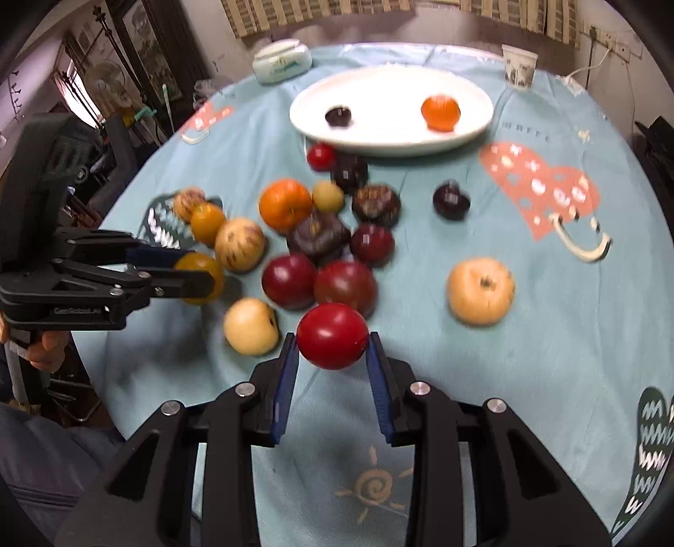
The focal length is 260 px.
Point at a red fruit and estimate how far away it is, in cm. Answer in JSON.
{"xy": [332, 335], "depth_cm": 10.6}
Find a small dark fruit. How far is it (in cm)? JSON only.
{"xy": [338, 116], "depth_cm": 26.1}
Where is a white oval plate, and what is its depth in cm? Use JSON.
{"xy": [379, 145], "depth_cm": 20.5}
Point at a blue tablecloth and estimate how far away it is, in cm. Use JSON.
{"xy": [548, 337], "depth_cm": 13.1}
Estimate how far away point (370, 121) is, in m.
0.28
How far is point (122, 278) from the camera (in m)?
0.10
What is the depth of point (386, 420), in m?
0.07
